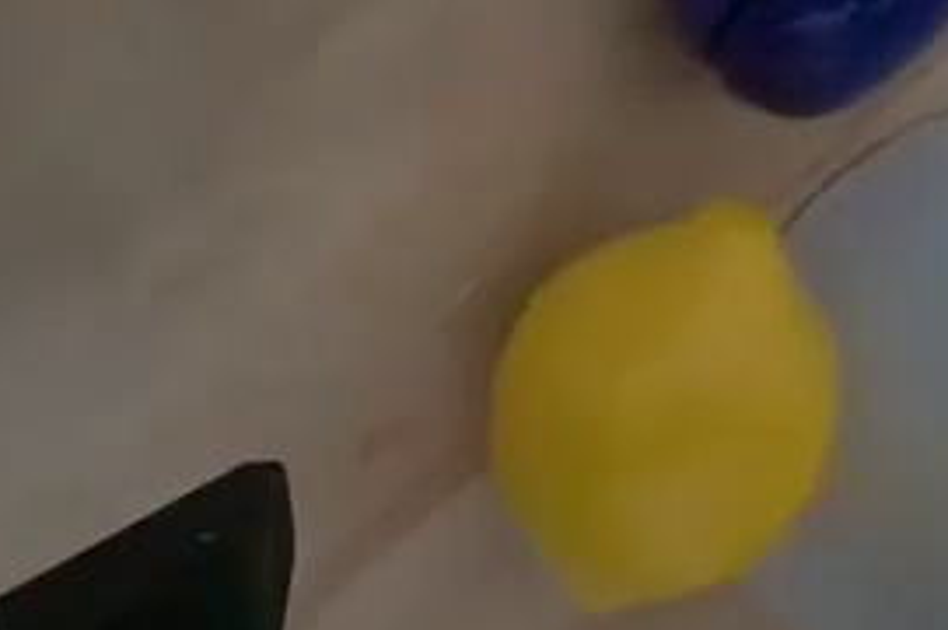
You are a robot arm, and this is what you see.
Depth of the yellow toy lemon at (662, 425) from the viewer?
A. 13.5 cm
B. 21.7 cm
A
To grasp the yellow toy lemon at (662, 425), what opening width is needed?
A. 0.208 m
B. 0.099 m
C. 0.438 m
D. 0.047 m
D
